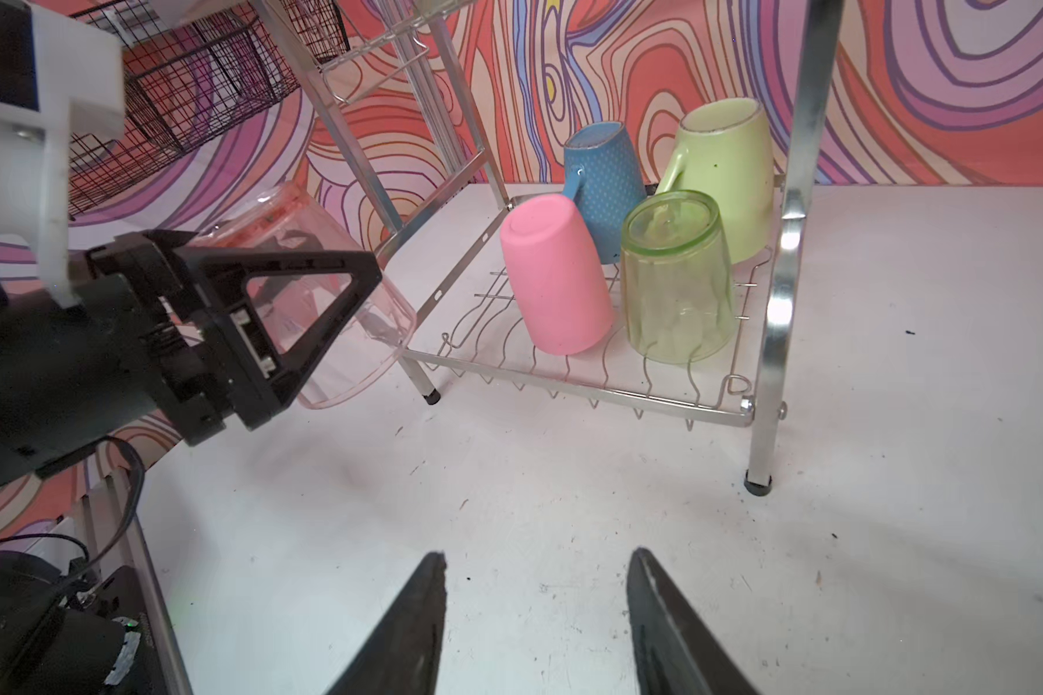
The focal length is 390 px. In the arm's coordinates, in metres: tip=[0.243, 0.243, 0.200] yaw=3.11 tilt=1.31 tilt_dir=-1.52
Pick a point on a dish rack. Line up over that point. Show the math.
Dish rack: pixel (480, 336)
Going straight down, the gripper lands: below the picture
Error right in the picture: about -0.115 m
Error up in the picture: about 0.323 m
Picture right, in the arm's axes = (cos(yaw), sin(yaw)) = (cos(3.11), sin(3.11)) = (-1.000, 0.032)
Picture up, in the arm's axes = (-sin(yaw), cos(yaw)) = (-0.032, -1.000)
Move = error right * picture right + error up * picture up = -0.115 * (-1.000, 0.032) + 0.323 * (-0.032, -1.000) = (0.105, -0.327) m
Target = tip + move = (0.243, 0.243) + (0.105, -0.327) = (0.348, -0.084) m
Distance to move = sqrt(0.105^2 + (-0.327)^2) = 0.343 m
Lined up before moving (within 0.02 m)? 0.343 >= 0.02, so no
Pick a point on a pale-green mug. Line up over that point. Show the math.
Pale-green mug: pixel (721, 163)
Going straight down, the gripper lands: below the picture
Error right in the picture: about 0.140 m
Error up in the picture: about 0.261 m
Picture right, in the arm's axes = (cos(yaw), sin(yaw)) = (cos(3.11), sin(3.11)) = (-1.000, 0.032)
Picture up, in the arm's axes = (-sin(yaw), cos(yaw)) = (-0.032, -1.000)
Move = error right * picture right + error up * picture up = 0.140 * (-1.000, 0.032) + 0.261 * (-0.032, -1.000) = (-0.148, -0.257) m
Target = tip + move = (0.243, 0.243) + (-0.148, -0.257) = (0.095, -0.014) m
Distance to move = sqrt((-0.148)^2 + (-0.257)^2) = 0.297 m
Lined up before moving (within 0.02 m)? 0.297 >= 0.02, so no
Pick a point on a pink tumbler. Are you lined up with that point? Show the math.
Pink tumbler: pixel (558, 282)
Going straight down, the gripper lands: below the picture
Error right in the picture: about 0.006 m
Error up in the picture: about 0.205 m
Picture right, in the arm's axes = (cos(yaw), sin(yaw)) = (cos(3.11), sin(3.11)) = (-1.000, 0.032)
Picture up, in the arm's axes = (-sin(yaw), cos(yaw)) = (-0.032, -1.000)
Move = error right * picture right + error up * picture up = 0.006 * (-1.000, 0.032) + 0.205 * (-0.032, -1.000) = (-0.013, -0.205) m
Target = tip + move = (0.243, 0.243) + (-0.013, -0.205) = (0.230, 0.038) m
Distance to move = sqrt((-0.013)^2 + (-0.205)^2) = 0.205 m
Lined up (within 0.02 m)? 0.205 >= 0.02, so no
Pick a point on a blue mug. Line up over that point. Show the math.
Blue mug: pixel (605, 185)
Going straight down, the gripper lands: below the picture
Error right in the picture: about 0.058 m
Error up in the picture: about 0.309 m
Picture right, in the arm's axes = (cos(yaw), sin(yaw)) = (cos(3.11), sin(3.11)) = (-1.000, 0.032)
Picture up, in the arm's axes = (-sin(yaw), cos(yaw)) = (-0.032, -1.000)
Move = error right * picture right + error up * picture up = 0.058 * (-1.000, 0.032) + 0.309 * (-0.032, -1.000) = (-0.068, -0.307) m
Target = tip + move = (0.243, 0.243) + (-0.068, -0.307) = (0.175, -0.064) m
Distance to move = sqrt((-0.068)^2 + (-0.307)^2) = 0.314 m
Lined up before moving (within 0.02 m)? 0.314 >= 0.02, so no
